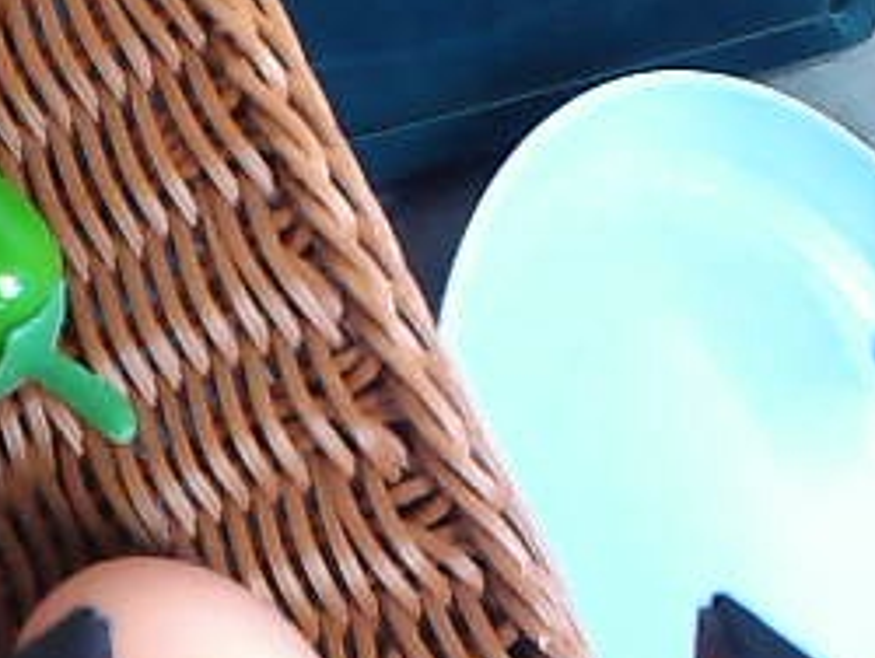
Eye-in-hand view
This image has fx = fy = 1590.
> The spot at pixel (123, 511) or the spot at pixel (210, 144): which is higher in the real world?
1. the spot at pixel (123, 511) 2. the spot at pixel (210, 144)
2. the spot at pixel (210, 144)
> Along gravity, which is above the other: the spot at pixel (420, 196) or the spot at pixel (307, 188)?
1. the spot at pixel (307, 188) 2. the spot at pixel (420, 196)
1. the spot at pixel (307, 188)
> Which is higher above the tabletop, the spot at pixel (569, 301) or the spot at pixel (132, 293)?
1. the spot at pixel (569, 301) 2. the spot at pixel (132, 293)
2. the spot at pixel (132, 293)
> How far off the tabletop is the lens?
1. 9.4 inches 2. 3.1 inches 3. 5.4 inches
1. 9.4 inches
